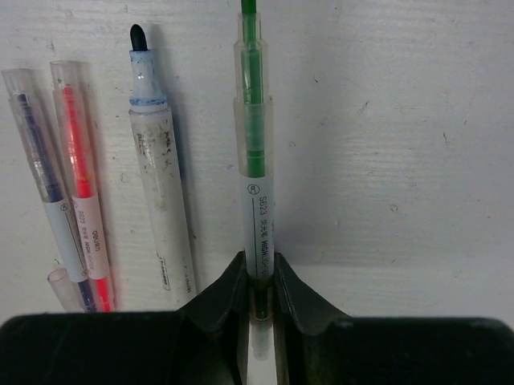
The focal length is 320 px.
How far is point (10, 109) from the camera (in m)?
0.13
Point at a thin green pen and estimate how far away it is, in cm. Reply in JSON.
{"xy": [252, 102], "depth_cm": 9.7}
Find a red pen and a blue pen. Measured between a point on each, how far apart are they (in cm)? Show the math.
Red pen: pixel (68, 98), depth ≈ 11.5 cm
Blue pen: pixel (34, 132), depth ≈ 12.5 cm
Offset in the image plane ≈ 2.2 cm
Depth offset = 12.5 - 11.5 = 1.0 cm
Straight-line distance = √(offset in the image plane² + depth offset²) = √(2.2² + 1.0²) = 2.4 cm
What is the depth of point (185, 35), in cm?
10.6
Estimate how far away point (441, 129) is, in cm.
11.3
